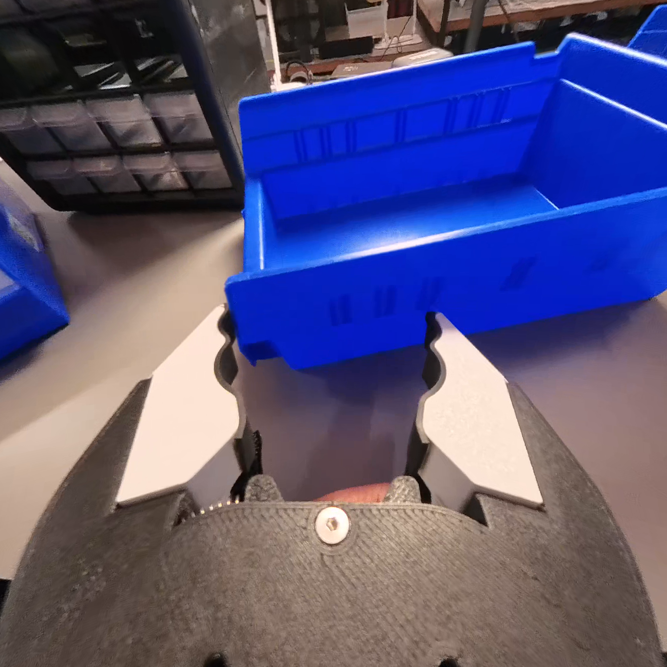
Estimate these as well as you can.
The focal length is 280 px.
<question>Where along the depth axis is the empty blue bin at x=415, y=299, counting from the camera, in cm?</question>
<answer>Approx. 13.6 cm</answer>
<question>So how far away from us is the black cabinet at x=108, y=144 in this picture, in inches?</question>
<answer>Approx. 11.3 in</answer>
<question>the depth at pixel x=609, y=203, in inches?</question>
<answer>Approx. 4.3 in</answer>
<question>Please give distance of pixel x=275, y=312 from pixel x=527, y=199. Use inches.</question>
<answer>Approx. 10.6 in</answer>
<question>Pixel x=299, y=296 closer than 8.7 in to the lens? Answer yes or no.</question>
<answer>Yes</answer>
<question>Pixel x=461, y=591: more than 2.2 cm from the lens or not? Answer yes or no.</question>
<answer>Yes</answer>
